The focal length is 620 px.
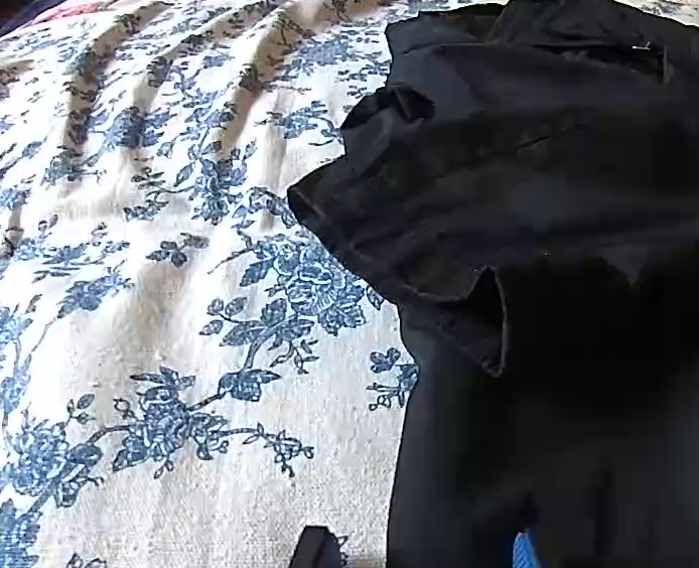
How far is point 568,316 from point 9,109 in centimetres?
47.1

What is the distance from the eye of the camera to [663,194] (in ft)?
0.659

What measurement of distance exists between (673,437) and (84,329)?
185mm

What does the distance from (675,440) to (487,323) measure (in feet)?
0.186

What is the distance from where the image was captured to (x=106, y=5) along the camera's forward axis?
2.507 ft

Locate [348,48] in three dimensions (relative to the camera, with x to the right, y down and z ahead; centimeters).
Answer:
(-0.5, -19.3, 48.3)

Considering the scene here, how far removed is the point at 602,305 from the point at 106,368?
14.5 cm

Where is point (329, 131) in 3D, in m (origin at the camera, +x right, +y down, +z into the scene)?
(-0.012, -0.085, 0.339)

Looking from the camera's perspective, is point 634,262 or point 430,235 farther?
point 430,235

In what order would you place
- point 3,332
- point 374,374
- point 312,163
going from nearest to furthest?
point 374,374, point 3,332, point 312,163

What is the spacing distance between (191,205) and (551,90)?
19.9cm

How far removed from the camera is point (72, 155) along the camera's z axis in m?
0.345

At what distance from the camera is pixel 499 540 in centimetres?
11.5

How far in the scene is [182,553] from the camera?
0.401 feet

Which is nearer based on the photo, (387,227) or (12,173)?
(387,227)

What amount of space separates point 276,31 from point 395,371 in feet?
1.329

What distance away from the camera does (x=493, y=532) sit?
117 mm

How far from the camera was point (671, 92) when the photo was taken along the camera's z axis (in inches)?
15.30

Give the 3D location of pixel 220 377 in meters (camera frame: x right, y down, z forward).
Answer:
(-0.039, 0.027, 0.180)

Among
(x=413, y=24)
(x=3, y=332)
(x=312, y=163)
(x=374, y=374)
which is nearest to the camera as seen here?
(x=374, y=374)

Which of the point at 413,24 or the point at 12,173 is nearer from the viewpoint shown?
the point at 12,173

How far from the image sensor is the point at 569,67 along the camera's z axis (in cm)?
36.0

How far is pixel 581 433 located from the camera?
0.138 m
